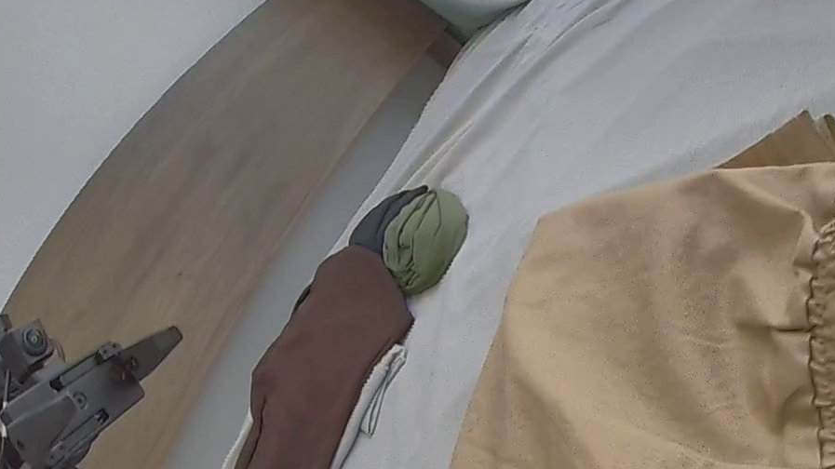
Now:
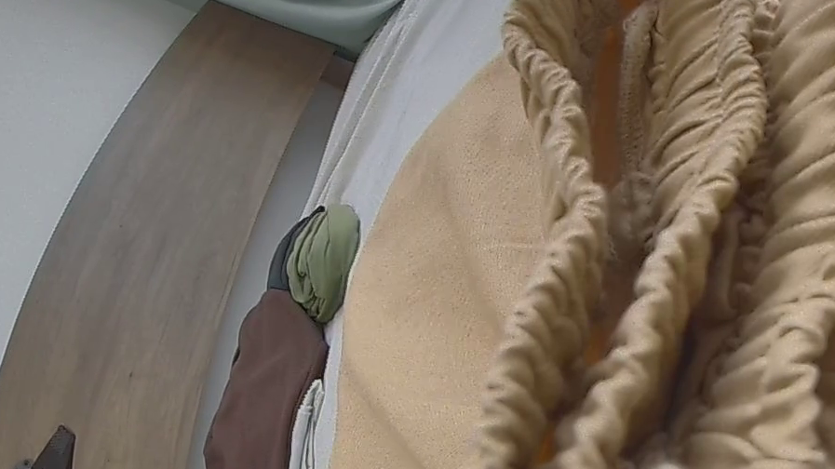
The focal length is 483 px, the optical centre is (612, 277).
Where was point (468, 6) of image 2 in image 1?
[618, 57]
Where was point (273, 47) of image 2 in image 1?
[390, 8]
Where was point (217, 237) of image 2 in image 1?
[295, 171]
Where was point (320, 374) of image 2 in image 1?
[401, 341]
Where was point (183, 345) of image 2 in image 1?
[237, 262]
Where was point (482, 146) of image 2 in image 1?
[682, 248]
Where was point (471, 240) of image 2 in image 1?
[662, 315]
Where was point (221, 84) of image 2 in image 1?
[334, 28]
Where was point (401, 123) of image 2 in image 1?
[530, 142]
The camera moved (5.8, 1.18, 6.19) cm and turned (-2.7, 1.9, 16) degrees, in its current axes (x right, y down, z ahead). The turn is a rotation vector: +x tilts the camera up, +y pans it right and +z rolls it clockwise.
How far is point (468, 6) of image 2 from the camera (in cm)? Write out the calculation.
Same point in image 1: (618, 57)
Lens distortion: too large to triangulate
Estimated depth: about 39.8 cm
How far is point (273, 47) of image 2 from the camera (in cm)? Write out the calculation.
Same point in image 1: (390, 8)
Lens distortion: too large to triangulate
Estimated depth: about 104.3 cm
